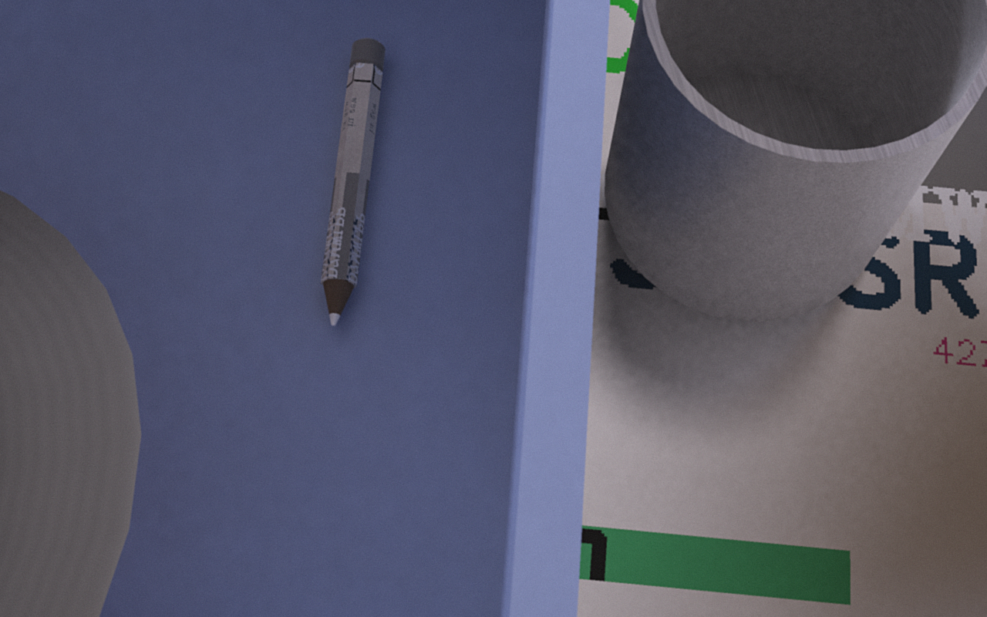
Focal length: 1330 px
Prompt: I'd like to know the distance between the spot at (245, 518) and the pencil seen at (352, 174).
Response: Approx. 98 millimeters.

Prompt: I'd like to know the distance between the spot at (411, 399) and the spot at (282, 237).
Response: Approx. 60 millimeters.

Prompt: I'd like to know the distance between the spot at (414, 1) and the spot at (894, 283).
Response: Approx. 163 millimeters.

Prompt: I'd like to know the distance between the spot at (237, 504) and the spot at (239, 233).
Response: Approx. 77 millimeters.

